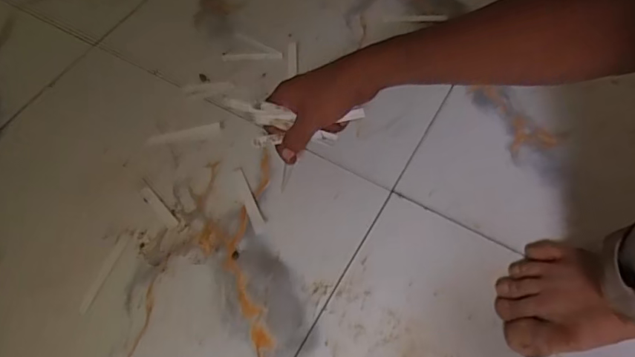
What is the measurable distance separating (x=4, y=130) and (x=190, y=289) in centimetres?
35.1

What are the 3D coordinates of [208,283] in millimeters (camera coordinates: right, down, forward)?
(-123, 117, 544)

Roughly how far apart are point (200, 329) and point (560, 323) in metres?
0.361

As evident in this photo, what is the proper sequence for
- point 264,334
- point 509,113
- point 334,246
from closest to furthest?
point 264,334 < point 334,246 < point 509,113

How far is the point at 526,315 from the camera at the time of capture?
1.696 ft

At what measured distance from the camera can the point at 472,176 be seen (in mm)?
621

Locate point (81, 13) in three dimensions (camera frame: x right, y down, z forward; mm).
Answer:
(-401, -280, 796)

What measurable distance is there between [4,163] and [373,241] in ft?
1.580

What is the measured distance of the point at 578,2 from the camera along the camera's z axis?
0.383 m

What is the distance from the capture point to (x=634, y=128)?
25.52 inches

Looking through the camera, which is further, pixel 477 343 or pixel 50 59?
pixel 50 59

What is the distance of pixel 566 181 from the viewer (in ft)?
2.024

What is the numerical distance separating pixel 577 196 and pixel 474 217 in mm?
126

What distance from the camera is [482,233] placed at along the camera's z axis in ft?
1.924

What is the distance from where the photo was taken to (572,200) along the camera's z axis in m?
0.604

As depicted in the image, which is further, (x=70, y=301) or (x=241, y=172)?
(x=241, y=172)

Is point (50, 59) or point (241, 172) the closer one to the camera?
point (241, 172)

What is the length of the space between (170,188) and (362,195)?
24.0cm

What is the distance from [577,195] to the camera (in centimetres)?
60.6

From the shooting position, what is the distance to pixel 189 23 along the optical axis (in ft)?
2.448

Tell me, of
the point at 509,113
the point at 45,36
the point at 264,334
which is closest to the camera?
the point at 264,334

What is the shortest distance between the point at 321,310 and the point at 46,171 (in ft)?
1.282

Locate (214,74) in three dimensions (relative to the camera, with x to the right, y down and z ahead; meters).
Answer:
(-0.149, -0.150, 0.690)
